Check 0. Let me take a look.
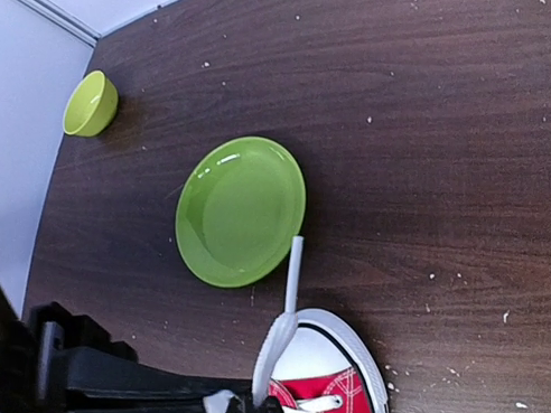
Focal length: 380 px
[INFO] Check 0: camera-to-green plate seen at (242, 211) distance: 0.374 m.
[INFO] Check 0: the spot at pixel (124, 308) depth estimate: 0.429 m.
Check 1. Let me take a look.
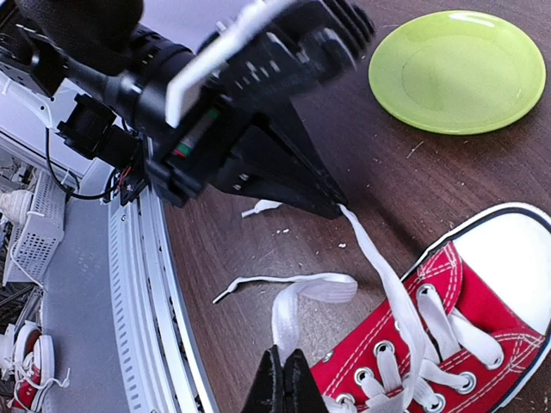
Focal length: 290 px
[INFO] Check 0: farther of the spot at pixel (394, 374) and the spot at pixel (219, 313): The spot at pixel (219, 313).
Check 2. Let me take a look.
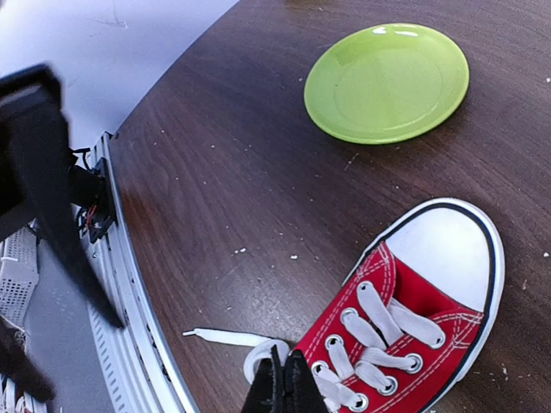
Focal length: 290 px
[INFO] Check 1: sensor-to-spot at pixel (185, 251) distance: 0.290 m.
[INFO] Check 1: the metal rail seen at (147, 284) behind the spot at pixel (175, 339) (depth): 0.058 m.
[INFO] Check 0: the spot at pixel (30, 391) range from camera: 0.118 m.
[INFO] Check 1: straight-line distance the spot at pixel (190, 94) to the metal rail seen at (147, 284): 0.262 m.
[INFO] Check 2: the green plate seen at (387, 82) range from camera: 0.232 m.
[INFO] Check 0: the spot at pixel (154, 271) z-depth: 0.419 m.
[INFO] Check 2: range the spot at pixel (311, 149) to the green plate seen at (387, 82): 0.093 m.
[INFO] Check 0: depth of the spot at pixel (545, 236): 0.237 m.
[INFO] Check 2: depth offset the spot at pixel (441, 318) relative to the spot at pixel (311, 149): -0.138 m.
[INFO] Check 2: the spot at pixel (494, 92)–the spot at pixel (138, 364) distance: 0.426 m.
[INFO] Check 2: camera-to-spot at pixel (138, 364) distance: 0.257 m.
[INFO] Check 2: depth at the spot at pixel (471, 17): 0.216 m.
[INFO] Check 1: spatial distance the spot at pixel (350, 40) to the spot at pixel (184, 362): 0.272 m.
